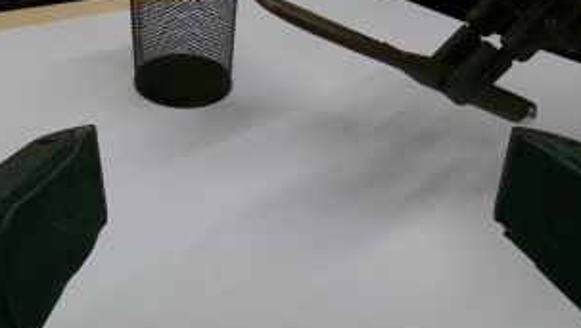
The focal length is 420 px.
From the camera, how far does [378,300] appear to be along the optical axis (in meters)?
0.222

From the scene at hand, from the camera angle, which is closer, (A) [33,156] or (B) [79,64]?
(A) [33,156]

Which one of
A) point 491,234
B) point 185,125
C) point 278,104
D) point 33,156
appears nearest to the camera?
point 33,156

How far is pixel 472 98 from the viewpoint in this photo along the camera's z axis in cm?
26.8

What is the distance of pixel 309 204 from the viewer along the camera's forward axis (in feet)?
0.879

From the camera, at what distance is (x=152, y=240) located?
22.7 centimetres

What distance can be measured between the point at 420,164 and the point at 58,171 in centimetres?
28.6

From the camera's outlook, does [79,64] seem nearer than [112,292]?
No

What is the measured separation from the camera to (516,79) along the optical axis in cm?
46.8

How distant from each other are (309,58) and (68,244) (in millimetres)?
385

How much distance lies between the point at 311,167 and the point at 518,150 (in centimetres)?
20.8

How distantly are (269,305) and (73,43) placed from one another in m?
0.322

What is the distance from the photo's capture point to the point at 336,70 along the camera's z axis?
421 mm

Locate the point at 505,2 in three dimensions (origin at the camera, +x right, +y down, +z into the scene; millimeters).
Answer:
(136, -103, 264)

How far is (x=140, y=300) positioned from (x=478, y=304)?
17.6cm

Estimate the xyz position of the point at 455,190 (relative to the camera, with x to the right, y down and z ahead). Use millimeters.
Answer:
(117, 19, 301)

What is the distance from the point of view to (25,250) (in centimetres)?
6.2

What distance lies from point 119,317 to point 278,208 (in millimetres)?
108

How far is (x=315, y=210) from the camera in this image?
0.265 metres

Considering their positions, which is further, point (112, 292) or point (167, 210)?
point (167, 210)

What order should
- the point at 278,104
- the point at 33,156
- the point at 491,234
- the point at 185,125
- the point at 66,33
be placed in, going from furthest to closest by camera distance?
the point at 66,33
the point at 278,104
the point at 185,125
the point at 491,234
the point at 33,156

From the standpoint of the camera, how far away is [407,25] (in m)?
0.553

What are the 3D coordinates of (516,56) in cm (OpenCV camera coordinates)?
(13.2, -6.3, 24.5)
